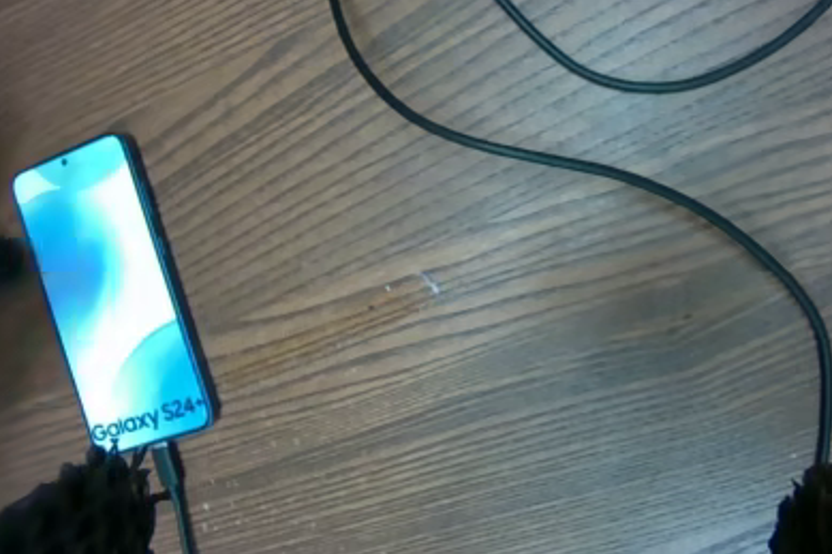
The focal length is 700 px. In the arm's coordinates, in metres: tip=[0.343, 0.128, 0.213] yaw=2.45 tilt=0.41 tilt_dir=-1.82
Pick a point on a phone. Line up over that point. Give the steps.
Phone: pixel (114, 296)
Where the gripper would land: (575, 294)
Offset right in the picture ≈ -0.234 m
Offset up in the picture ≈ -0.009 m
Picture right, in the arm's axes = (cos(yaw), sin(yaw)) = (cos(2.45), sin(2.45)) = (-0.770, 0.638)
Picture up, in the arm's axes = (-sin(yaw), cos(yaw)) = (-0.638, -0.770)
Move = offset right × picture right + offset up × picture up = -0.234 × (-0.770, 0.638) + (-0.009) × (-0.638, -0.770) = (0.186, -0.142) m
New position = tip + move = (0.343, 0.128) + (0.186, -0.142) = (0.529, -0.014) m
Distance to move = √(0.186² + (-0.142)²) = 0.234 m
Already lined up (within 0.02 m)? 0.234 ≥ 0.02, so no
